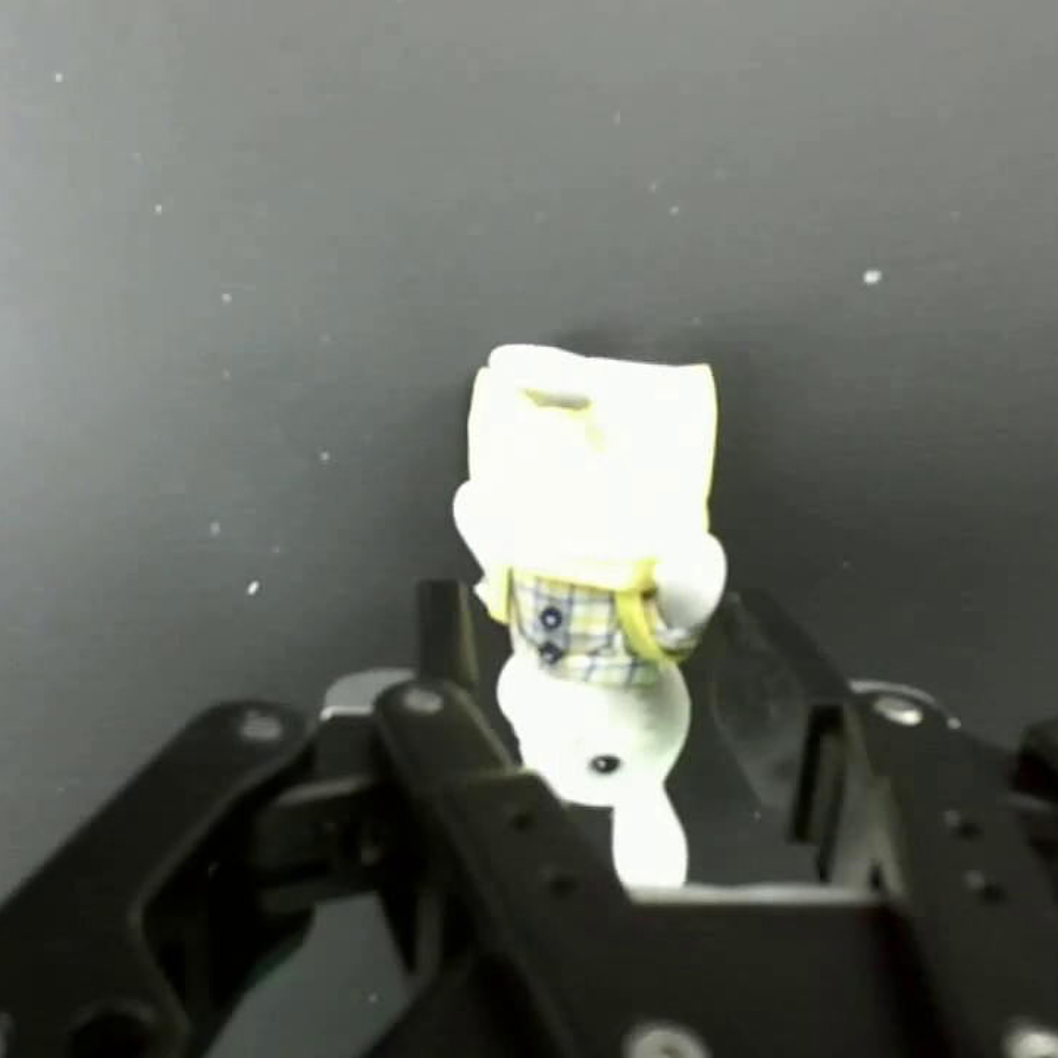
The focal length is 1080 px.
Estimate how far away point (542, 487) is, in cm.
16.8
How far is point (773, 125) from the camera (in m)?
0.18
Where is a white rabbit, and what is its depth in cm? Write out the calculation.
Location: (595, 548)
Edges: (589, 360), (589, 804)
Span in the image = 804 − 360 = 444 px
Real span ≈ 7.4 cm
Distance from the camera = focal length × real span ÷ span in the image = 1080 × 7.4 ÷ 444 = 18.0 cm
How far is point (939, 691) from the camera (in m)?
0.21
